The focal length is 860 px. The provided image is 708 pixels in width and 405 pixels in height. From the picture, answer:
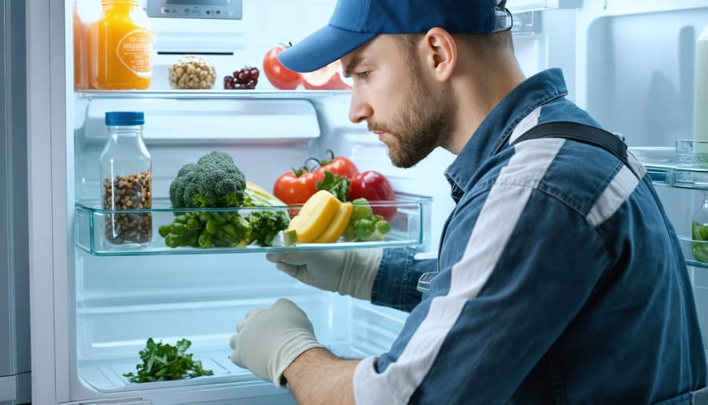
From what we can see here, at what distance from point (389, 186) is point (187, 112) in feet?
1.65

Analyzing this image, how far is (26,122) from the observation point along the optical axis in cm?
166

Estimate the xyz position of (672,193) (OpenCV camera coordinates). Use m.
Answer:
(0.54, -0.02, 1.44)

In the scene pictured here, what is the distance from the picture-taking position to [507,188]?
93 cm

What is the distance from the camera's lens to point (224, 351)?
204 cm

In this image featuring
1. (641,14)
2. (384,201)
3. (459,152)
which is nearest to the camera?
(459,152)

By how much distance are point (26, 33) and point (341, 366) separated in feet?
3.00

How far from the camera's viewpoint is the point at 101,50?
1.69 metres

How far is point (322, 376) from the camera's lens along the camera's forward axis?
3.68ft

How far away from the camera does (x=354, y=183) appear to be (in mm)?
1907

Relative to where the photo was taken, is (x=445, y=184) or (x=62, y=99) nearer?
(x=62, y=99)

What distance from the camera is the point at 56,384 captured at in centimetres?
159

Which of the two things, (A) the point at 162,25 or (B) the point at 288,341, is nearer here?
(B) the point at 288,341

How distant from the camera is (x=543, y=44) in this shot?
1.58m

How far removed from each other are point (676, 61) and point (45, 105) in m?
1.08

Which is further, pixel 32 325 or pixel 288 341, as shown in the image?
pixel 32 325

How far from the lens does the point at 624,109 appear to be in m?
1.50

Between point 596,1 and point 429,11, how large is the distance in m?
0.53

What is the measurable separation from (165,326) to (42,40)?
0.78m

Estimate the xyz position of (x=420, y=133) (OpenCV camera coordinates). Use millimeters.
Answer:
(91, -94, 1178)

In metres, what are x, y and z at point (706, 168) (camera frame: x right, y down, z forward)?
(0.50, -0.05, 1.21)

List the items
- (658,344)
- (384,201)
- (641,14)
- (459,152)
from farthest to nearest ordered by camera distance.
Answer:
(384,201) → (641,14) → (459,152) → (658,344)

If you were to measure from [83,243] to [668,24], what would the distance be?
3.63 feet
